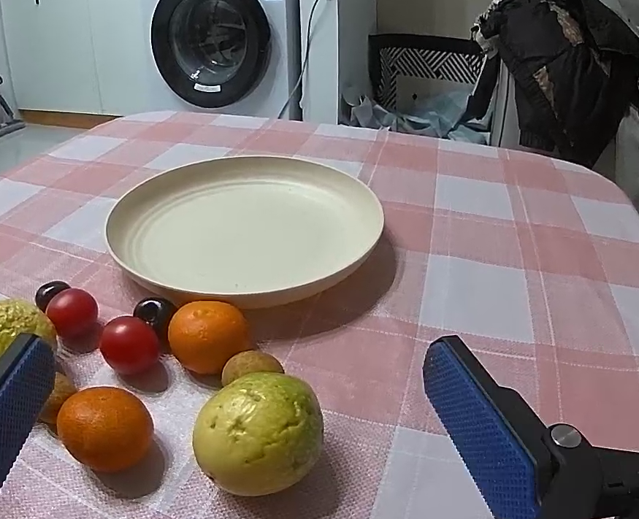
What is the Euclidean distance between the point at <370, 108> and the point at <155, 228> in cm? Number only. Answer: 139.2
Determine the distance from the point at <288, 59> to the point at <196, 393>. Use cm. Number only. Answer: 146.0
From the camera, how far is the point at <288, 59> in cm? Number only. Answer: 145.2
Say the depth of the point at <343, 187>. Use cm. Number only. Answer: 36.1
